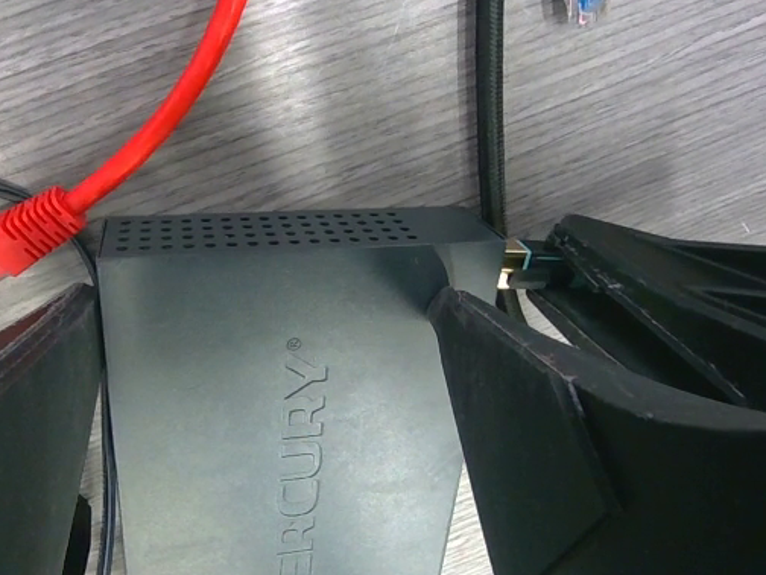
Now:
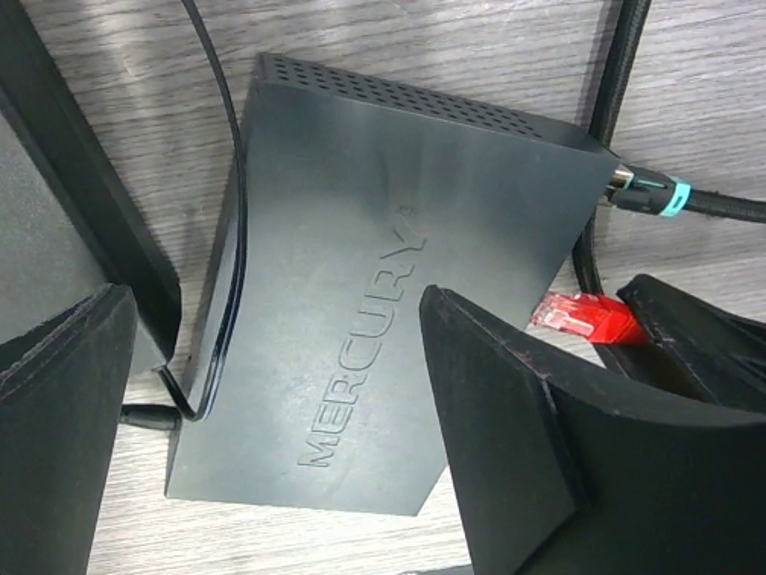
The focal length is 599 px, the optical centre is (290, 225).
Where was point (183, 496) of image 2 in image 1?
out of view
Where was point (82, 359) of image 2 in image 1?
on the gripper
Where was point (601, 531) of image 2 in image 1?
on the gripper
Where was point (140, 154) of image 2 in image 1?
hidden
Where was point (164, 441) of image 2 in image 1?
out of view
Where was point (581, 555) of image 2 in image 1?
on the gripper
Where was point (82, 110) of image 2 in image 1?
out of view
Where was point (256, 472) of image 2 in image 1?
out of view
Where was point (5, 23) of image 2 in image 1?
out of view
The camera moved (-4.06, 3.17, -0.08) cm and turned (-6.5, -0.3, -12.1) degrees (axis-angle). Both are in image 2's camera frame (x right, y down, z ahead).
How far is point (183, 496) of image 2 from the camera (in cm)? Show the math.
Match in image 1: out of view, so can't triangulate
Estimated depth ~ 21.4 cm
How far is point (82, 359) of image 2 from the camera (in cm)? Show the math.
Match in image 1: it moves with the camera, so can't triangulate
Estimated depth ~ 11.0 cm
